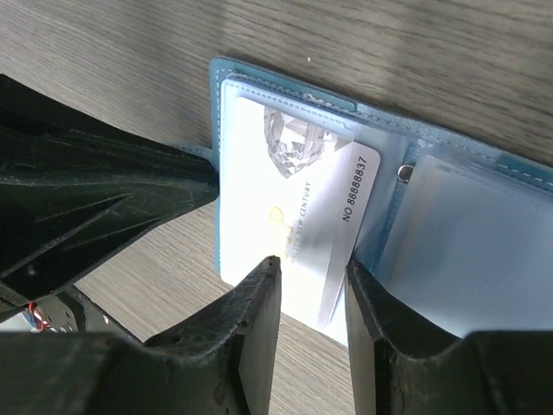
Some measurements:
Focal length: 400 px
The white credit card near 294,199 lies ahead of the gripper tips, along the gripper axis, by 17 millimeters.
The sideways correction needed to align the end effector with the card holder near 507,245 is 57 millimeters right.
Measured left/right from the fingertips, the white credit card near 294,199 sits 6 millimeters left.
